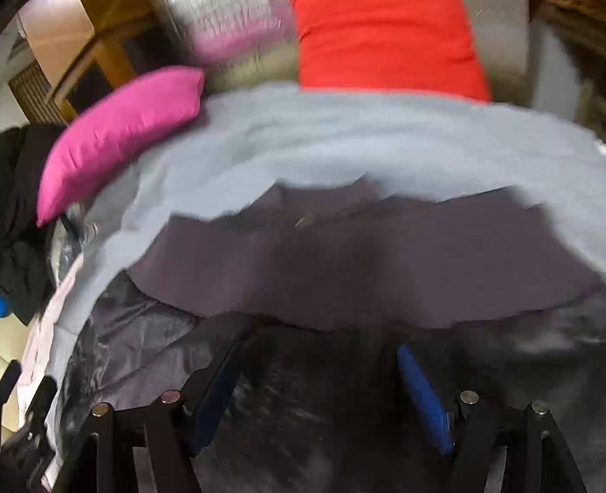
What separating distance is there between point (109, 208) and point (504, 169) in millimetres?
634

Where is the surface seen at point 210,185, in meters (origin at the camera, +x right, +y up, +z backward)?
(-0.126, 0.085, -0.341)

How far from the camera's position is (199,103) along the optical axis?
1.099 ft

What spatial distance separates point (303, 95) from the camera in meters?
0.380

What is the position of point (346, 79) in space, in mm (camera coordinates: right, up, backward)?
(78, 321, -426)

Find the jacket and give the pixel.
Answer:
(355, 270)

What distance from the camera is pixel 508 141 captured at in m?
0.231

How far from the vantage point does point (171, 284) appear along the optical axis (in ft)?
0.597

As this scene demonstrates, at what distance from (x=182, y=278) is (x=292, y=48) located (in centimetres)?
71.4

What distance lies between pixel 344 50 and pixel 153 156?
41.0 cm

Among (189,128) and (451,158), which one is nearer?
(451,158)

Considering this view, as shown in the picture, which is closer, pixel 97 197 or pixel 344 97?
pixel 344 97

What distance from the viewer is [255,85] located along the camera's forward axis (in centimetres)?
71.0

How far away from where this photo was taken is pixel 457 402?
6.0 cm

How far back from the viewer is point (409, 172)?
0.781ft

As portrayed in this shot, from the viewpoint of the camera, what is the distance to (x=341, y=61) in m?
0.426

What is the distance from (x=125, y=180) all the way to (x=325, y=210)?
0.413m

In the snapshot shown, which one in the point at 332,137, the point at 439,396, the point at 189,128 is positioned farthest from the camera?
the point at 189,128
